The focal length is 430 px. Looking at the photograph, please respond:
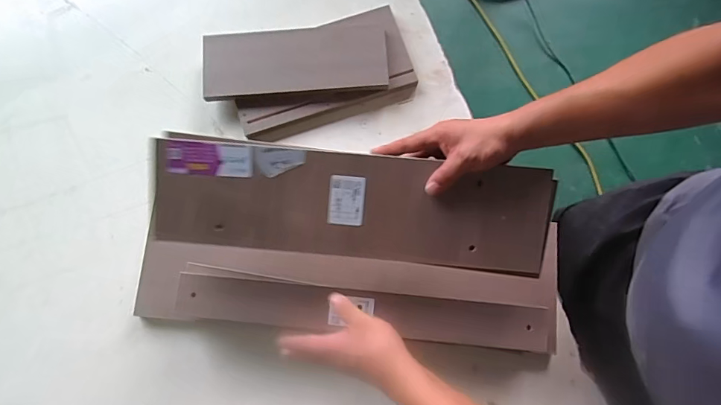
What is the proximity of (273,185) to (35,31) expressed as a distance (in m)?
0.666

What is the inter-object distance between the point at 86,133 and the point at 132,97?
100mm

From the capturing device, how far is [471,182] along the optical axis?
54.2 cm

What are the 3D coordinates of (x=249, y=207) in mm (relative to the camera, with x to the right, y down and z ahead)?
(-144, 6, 559)

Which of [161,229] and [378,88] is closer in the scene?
[161,229]

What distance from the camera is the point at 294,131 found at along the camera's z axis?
29.47 inches

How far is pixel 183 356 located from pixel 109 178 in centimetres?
32.8

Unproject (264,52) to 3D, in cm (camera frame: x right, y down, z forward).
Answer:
(-16.3, -25.5, 73.8)

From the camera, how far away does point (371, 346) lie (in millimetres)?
472

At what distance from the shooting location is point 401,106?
76.7 cm

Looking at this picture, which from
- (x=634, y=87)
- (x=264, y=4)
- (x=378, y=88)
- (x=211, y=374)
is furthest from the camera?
(x=264, y=4)

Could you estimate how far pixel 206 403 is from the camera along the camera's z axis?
66.2 cm

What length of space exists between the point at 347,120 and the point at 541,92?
4.690 feet

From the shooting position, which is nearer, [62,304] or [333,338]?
[333,338]

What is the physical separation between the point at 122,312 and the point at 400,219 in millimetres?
481

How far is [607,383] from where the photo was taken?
64.5cm

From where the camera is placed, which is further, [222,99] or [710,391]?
[222,99]

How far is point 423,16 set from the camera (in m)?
0.822

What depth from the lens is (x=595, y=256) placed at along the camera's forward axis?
0.645 m

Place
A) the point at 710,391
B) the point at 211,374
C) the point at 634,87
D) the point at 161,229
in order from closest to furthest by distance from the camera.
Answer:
the point at 710,391
the point at 634,87
the point at 161,229
the point at 211,374

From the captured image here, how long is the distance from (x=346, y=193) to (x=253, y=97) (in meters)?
0.301

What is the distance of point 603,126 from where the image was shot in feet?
1.583

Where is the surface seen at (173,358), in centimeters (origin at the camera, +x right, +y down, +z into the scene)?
(-29.2, 24.4, 67.9)
